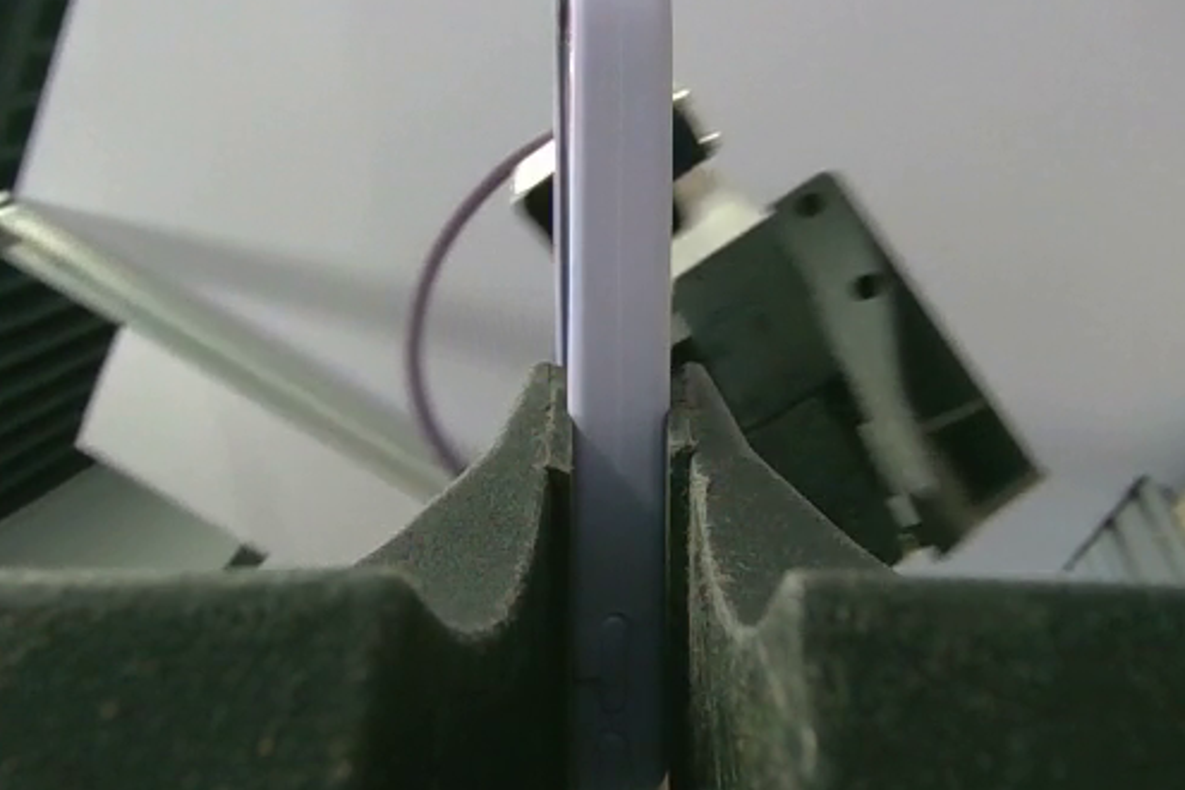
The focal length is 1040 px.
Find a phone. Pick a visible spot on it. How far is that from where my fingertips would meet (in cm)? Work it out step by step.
Where the fingertips would meet: at (623, 386), depth ≈ 15.0 cm
Phone: at (611, 125), depth ≈ 11.6 cm
Ahead = object depth − fingertip depth = 11.6 − 15.0 = -3.4 cm
Right of the fingertips ≈ -0.1 cm
Down from the fingertips ≈ -3.2 cm
Distance = √(ahead² + right² + down²) = √((-3.4)² + (-0.1)² + (-3.2)²) = 4.7 cm
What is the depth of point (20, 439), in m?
3.412
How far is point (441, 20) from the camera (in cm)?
77.2
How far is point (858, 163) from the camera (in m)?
0.734
